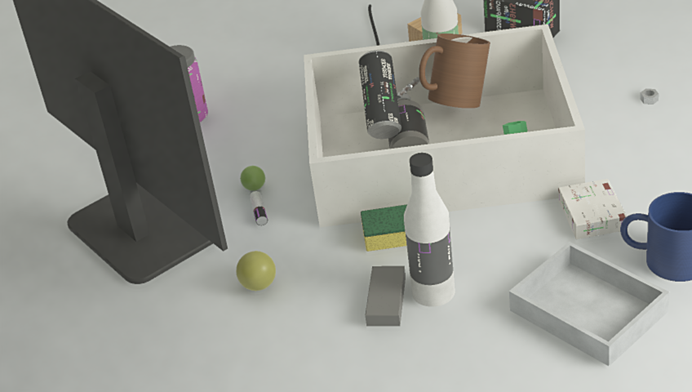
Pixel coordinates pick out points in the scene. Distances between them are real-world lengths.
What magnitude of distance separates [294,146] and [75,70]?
0.400 metres

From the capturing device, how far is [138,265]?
1881 mm

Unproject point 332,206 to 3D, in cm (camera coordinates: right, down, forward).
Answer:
(-2.0, 1.5, 189.6)

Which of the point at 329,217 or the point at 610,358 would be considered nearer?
the point at 610,358

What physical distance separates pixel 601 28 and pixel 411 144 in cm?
50.7

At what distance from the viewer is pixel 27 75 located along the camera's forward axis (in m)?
2.365

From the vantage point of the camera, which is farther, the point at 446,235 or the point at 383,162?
the point at 383,162

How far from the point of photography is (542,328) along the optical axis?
5.575 feet

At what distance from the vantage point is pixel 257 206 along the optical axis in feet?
6.390

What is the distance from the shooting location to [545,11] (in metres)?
2.201

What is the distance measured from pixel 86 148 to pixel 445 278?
0.739m

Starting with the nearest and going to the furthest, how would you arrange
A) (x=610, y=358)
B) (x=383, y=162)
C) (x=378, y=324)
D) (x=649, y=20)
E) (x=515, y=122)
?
(x=610, y=358) → (x=378, y=324) → (x=383, y=162) → (x=515, y=122) → (x=649, y=20)

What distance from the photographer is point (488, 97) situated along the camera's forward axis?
7.001ft

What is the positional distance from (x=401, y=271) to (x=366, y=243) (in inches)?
3.42

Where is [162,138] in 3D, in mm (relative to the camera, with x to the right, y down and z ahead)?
(-246, -77, 1712)

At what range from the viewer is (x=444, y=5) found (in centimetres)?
208.0

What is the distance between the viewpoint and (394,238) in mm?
1850

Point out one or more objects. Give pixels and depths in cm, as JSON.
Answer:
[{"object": "ball", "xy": [252, 178], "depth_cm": 198.2}, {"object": "bottle", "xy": [428, 237], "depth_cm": 168.0}]
